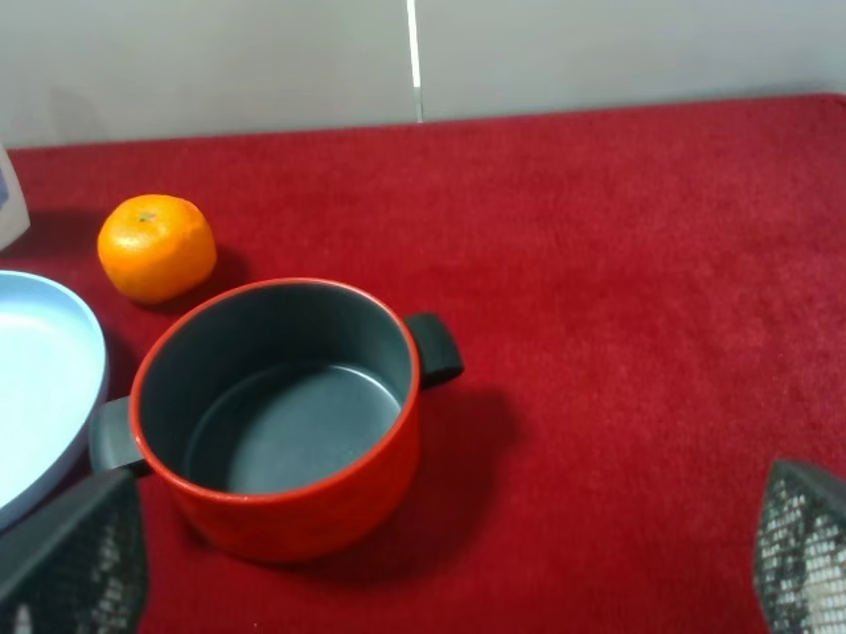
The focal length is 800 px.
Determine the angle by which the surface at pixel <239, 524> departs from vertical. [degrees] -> 4 deg
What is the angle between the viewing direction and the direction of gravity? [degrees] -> 43 deg
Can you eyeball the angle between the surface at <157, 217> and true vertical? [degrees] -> 85 deg
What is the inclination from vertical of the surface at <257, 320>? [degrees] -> 4 deg
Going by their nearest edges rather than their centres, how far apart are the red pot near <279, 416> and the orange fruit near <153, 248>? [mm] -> 79 millimeters
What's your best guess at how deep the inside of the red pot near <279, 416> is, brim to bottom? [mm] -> 66 millimeters
